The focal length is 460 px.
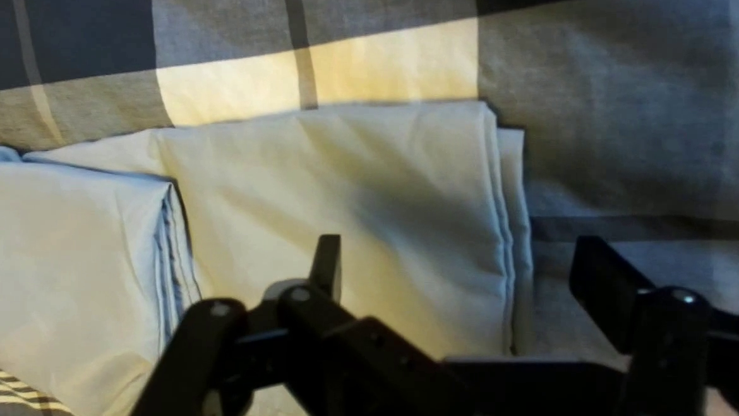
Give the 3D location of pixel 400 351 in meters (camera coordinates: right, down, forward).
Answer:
(0.006, 0.028, 0.089)

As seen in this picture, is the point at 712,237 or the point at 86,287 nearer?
the point at 712,237

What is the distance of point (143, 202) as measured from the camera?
9.02 inches

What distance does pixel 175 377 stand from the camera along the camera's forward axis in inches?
3.46

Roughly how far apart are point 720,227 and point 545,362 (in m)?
0.100

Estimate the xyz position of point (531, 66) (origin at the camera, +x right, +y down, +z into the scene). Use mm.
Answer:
(56, -49, 160)

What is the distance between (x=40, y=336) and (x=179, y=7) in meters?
0.197

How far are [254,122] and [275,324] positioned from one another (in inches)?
4.88

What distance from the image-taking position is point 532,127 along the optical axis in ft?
0.537

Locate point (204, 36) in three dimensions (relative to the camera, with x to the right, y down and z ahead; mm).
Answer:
(-78, -81, 219)

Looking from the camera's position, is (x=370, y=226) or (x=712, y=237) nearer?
(x=712, y=237)

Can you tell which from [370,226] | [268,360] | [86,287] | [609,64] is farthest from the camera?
[86,287]

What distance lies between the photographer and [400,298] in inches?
7.87

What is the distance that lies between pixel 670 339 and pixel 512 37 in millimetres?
109

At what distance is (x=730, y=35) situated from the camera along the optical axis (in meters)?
0.135

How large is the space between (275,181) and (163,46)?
88mm

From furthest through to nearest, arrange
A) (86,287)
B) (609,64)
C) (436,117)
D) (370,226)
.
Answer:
(86,287)
(370,226)
(436,117)
(609,64)

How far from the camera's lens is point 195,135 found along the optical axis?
0.227 metres

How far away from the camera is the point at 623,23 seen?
14.5cm

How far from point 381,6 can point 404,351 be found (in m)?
0.140

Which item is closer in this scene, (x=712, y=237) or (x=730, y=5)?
(x=730, y=5)

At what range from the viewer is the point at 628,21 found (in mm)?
145

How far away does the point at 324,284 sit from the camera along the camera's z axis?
0.127m
